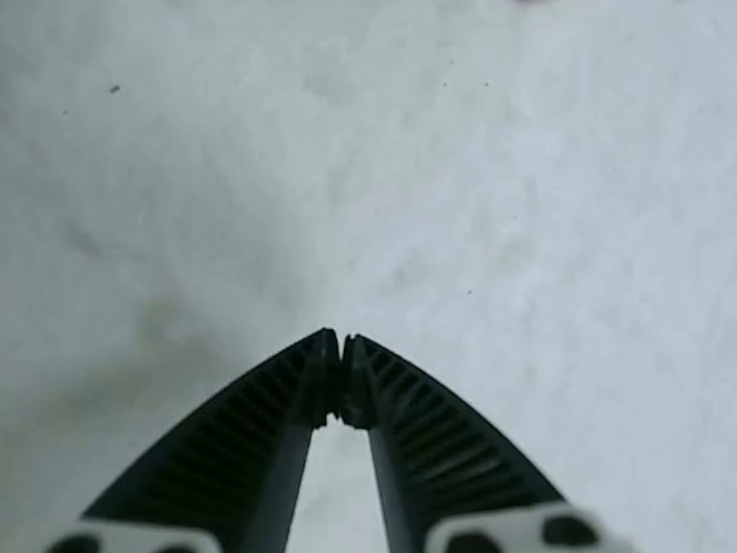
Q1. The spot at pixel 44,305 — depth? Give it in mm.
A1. 142

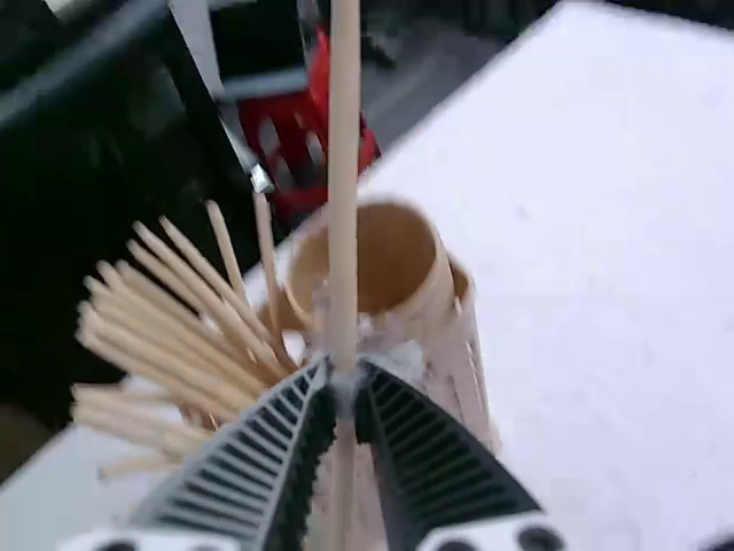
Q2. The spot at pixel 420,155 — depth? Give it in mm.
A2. 553

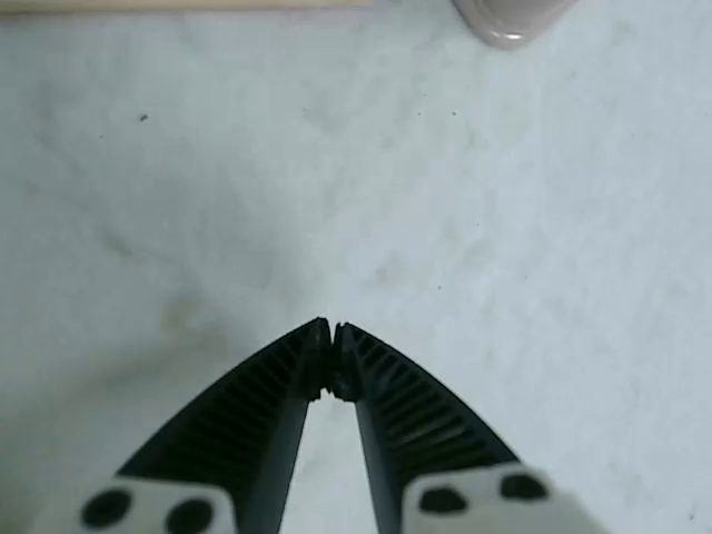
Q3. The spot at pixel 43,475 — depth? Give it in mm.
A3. 138

